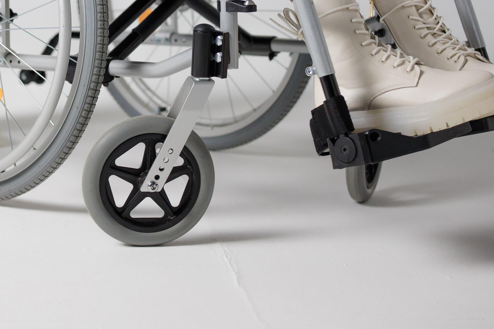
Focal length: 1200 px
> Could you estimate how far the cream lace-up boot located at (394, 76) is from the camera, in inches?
64.5 in.
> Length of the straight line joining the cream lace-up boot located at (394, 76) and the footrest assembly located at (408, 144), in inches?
3.9 in.
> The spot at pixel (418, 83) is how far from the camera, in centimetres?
161.9 cm.
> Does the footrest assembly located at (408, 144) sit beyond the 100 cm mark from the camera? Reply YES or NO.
YES.
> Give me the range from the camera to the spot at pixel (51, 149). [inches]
71.6 in.
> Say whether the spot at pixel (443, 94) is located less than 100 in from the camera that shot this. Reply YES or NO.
YES.
